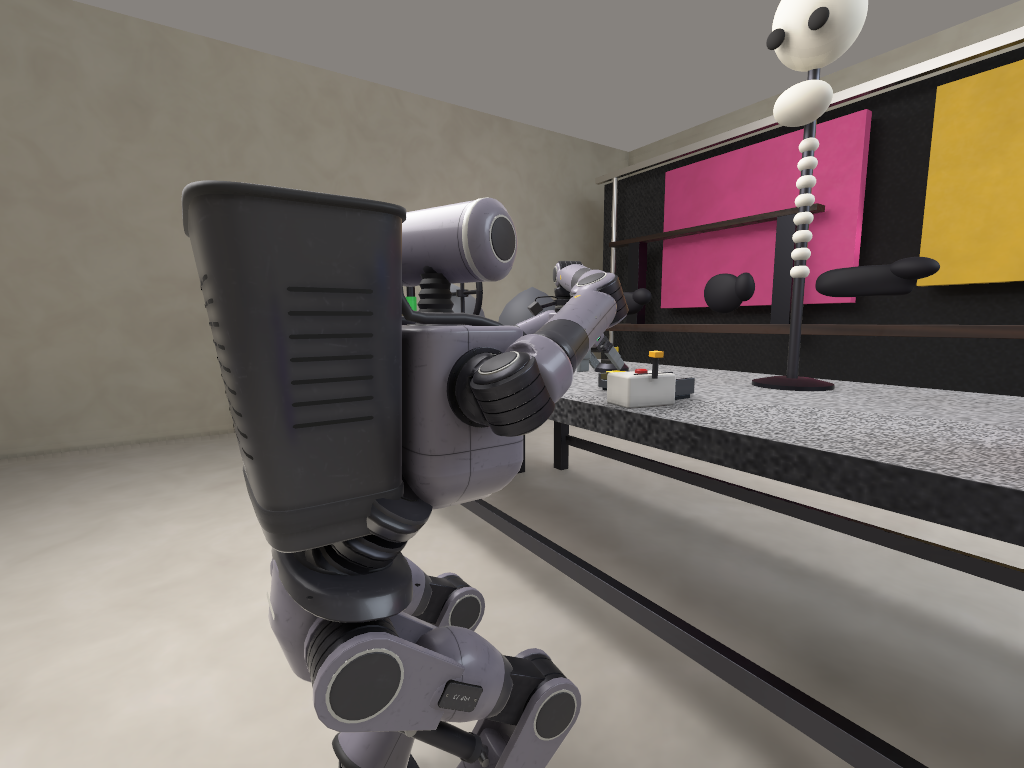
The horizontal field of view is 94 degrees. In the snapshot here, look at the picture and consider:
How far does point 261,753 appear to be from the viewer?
3.757ft

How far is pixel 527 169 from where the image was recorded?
19.498 feet

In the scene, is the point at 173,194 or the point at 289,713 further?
the point at 173,194

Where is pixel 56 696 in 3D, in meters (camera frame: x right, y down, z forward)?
(-1.252, 0.859, 1.322)

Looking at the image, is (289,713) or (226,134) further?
(226,134)

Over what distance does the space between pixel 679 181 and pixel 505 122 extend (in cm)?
222.1

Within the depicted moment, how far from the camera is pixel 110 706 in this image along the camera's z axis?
1.287 metres

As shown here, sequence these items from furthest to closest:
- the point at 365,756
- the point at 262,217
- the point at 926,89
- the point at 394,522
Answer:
the point at 926,89, the point at 365,756, the point at 394,522, the point at 262,217

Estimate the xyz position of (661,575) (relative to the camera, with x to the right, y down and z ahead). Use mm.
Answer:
(602, 771, 1937)

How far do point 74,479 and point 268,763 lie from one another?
3.084 meters

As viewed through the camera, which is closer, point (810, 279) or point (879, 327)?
point (879, 327)

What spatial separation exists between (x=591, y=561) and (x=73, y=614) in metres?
1.917

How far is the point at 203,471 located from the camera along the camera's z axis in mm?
3313

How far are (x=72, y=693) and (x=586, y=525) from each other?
6.329 feet

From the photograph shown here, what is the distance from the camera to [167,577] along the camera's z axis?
1.937 meters

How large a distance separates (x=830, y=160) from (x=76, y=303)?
5.995 m

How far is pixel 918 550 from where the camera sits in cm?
170.4

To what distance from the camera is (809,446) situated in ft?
2.991

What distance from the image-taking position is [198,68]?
4.041 meters

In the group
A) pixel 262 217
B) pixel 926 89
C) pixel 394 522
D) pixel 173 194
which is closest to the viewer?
pixel 262 217

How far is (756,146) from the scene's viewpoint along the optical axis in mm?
4209

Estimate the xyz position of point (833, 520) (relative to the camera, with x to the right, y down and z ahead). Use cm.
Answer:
(128.8, 54.7, 192.8)

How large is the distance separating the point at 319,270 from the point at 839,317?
4491mm
